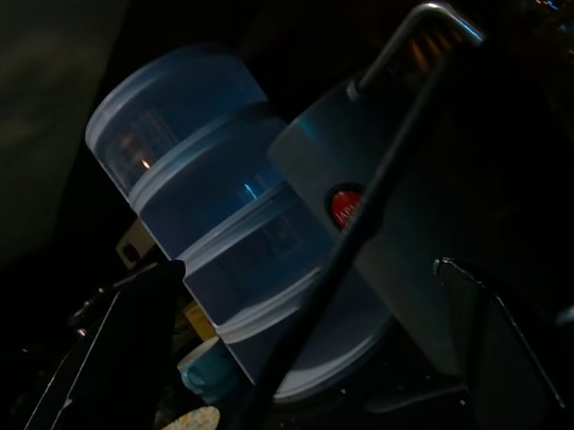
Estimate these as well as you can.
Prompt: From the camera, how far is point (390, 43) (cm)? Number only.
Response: 24.8

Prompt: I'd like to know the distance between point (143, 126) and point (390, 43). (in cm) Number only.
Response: 35.5

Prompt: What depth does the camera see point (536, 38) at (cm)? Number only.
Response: 33.0

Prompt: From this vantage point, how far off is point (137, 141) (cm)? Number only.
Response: 51.9

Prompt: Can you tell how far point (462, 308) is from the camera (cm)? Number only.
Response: 9.3

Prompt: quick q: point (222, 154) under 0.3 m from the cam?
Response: nope

